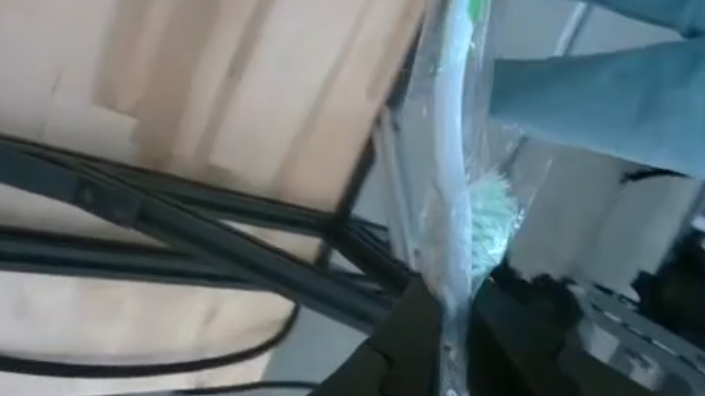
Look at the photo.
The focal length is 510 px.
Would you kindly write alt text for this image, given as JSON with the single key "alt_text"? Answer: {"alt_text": "A white-handled brush with pale green bristles in clear plastic, held by a dark gripper."}
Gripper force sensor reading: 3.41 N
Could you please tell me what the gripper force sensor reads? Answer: 3.41 N
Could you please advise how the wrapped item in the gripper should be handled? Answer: Hold it gently but firmly so that the clear plastic wrapper doesn't tear or slip.
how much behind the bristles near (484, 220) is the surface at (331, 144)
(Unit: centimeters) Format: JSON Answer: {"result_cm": 35}
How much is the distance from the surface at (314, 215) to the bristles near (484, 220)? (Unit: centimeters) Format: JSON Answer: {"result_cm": 36}
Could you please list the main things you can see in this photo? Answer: Wrapped brush, black cables, wooden surface, teal fabric
